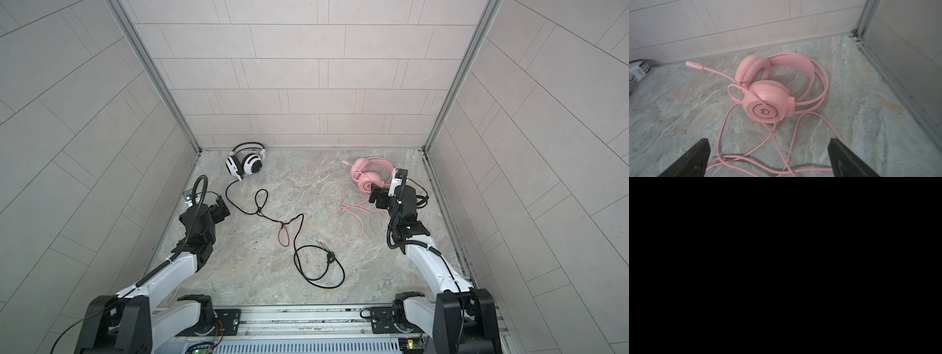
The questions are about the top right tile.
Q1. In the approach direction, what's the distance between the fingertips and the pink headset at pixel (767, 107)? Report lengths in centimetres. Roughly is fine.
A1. 12

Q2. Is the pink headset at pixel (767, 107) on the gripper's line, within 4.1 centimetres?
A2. no

